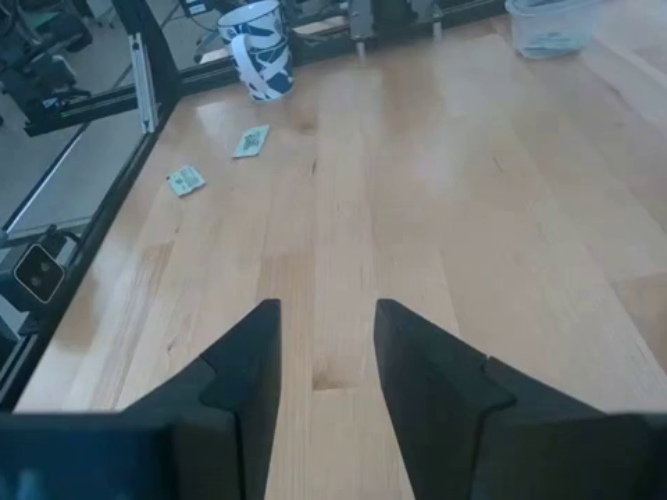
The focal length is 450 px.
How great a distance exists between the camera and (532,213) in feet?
1.14

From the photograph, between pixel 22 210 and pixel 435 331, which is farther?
pixel 22 210

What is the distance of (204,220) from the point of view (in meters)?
0.44

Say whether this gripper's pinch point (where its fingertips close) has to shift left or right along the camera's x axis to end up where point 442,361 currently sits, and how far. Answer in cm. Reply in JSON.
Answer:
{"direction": "right", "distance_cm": 1.8}

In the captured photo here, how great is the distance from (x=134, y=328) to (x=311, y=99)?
379mm

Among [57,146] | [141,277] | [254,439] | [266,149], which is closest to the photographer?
[254,439]

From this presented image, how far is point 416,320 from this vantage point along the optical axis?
3.65 inches

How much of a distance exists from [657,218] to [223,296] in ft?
1.03

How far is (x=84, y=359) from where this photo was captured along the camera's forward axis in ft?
1.11

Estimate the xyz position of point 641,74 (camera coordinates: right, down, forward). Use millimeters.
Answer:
(291, -167, 453)

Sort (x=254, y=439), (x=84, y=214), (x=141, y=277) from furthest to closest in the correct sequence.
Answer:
1. (x=84, y=214)
2. (x=141, y=277)
3. (x=254, y=439)

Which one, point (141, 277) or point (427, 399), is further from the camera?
point (141, 277)

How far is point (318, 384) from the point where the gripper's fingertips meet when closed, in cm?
18.3

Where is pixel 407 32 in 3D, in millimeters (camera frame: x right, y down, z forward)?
(106, -315, 659)

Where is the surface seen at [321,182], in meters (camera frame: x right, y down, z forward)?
(-0.013, -0.066, 0.442)

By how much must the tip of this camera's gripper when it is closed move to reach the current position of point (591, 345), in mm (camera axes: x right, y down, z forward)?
(143, 35, 154)

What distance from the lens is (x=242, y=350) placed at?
7.4 cm

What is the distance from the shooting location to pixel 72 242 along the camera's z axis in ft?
1.47

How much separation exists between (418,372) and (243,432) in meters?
0.03

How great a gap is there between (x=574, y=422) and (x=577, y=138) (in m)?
0.42

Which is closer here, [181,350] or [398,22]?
[181,350]

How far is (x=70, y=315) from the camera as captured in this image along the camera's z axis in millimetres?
380

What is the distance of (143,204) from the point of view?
0.49 m

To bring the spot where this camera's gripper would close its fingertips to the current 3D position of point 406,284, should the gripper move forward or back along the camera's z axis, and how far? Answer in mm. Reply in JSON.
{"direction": "forward", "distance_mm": 215}

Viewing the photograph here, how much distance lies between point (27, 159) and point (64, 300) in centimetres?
315.0

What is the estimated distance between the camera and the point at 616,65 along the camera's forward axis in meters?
0.47

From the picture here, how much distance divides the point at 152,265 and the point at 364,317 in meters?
0.22
